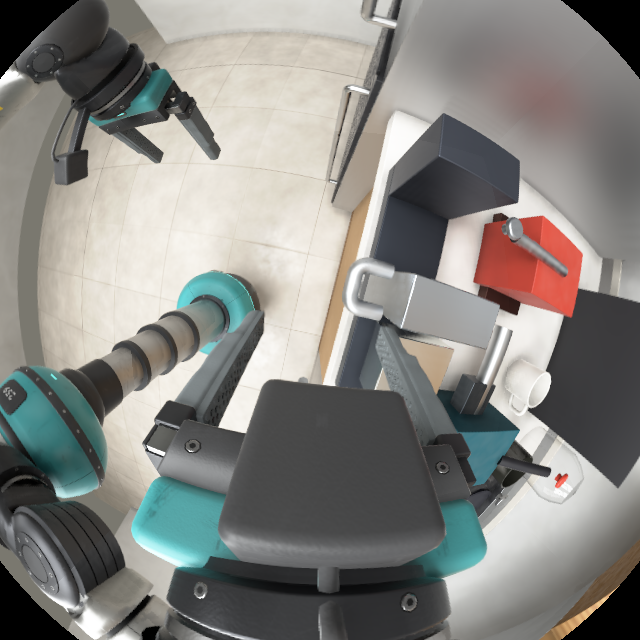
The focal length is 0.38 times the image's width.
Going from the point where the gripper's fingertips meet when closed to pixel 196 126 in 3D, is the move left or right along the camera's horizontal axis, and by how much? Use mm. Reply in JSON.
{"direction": "left", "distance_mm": 121}

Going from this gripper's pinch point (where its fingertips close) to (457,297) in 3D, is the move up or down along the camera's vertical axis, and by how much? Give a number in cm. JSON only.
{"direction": "up", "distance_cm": 2.8}

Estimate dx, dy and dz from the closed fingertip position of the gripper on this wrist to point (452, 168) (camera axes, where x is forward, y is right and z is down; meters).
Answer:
(0.009, 0.128, -0.154)

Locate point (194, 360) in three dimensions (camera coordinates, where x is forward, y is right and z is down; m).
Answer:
(1.343, -0.777, 0.251)

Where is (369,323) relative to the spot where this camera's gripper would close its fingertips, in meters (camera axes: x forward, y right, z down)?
(0.194, 0.074, -0.001)

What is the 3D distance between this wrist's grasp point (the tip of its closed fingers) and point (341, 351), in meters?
0.24

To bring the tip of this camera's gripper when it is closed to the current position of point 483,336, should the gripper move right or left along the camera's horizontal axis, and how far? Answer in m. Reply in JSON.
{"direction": "right", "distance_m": 0.166}

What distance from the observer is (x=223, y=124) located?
40.26 inches

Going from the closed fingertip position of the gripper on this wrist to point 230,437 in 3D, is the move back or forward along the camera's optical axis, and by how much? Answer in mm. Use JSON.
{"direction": "back", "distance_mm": 112}

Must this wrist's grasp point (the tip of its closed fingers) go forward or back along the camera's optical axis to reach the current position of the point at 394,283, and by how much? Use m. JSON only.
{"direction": "forward", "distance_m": 0.068}

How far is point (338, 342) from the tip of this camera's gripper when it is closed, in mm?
250

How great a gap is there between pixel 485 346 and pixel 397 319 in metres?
0.11

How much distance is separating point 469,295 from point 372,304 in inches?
3.81

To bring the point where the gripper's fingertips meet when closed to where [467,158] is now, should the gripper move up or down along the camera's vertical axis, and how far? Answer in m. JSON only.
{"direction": "up", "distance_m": 0.163}

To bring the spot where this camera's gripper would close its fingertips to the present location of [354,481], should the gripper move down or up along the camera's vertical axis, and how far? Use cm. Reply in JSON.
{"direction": "down", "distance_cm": 1.6}

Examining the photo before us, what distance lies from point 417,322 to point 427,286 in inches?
1.29

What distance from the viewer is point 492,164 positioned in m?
0.17

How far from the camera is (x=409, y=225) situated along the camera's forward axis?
33.0cm

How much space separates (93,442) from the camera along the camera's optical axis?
19.0 centimetres

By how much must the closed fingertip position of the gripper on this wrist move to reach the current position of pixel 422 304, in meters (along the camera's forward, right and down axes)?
(0.029, 0.088, -0.020)
